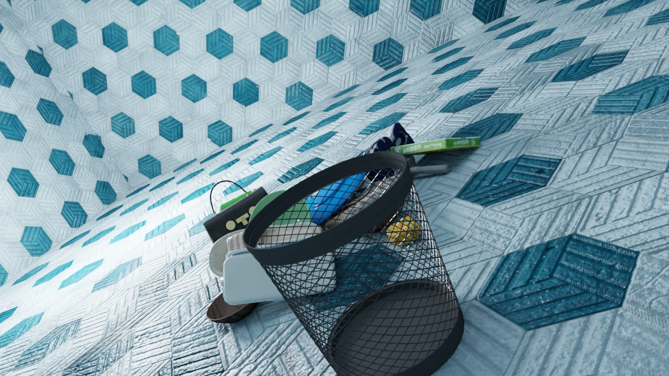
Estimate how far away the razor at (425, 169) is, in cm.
110.1
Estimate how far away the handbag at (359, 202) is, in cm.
105.5
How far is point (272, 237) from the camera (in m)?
0.979
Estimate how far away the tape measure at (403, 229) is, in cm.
87.6
